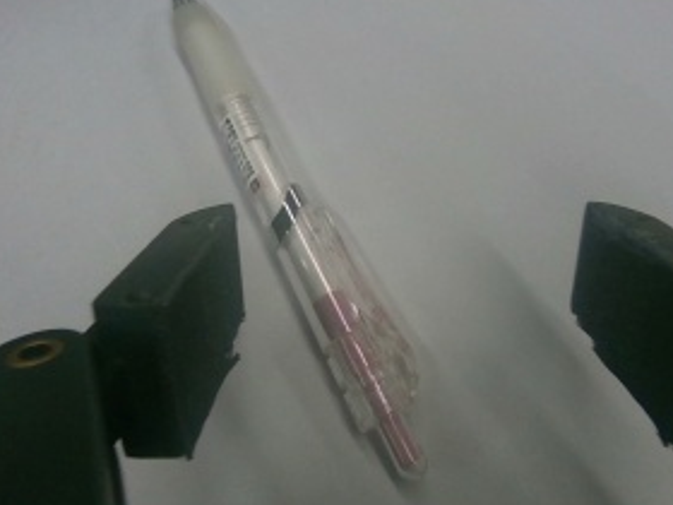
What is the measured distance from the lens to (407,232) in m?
0.125

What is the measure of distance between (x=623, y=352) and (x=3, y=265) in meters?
0.133

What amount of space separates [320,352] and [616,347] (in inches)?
2.31

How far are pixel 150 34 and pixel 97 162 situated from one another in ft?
0.155

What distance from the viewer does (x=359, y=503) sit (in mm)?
100

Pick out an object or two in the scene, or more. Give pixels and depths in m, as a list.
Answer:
- pen (308, 241): 0.118 m

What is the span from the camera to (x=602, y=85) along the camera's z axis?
0.465 ft

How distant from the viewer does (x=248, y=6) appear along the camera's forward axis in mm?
163

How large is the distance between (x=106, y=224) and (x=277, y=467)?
0.071m

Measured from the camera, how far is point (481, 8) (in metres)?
0.158

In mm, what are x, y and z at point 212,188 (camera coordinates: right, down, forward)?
(-31, -16, 134)

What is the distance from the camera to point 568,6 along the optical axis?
0.156 metres

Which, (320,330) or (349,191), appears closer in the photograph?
(320,330)

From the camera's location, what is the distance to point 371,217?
0.128m

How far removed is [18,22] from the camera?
6.48 inches

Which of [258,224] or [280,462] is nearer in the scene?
[280,462]

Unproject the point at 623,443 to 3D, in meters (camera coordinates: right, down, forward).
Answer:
(0.058, 0.038, 0.102)

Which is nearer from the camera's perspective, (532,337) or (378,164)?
(532,337)
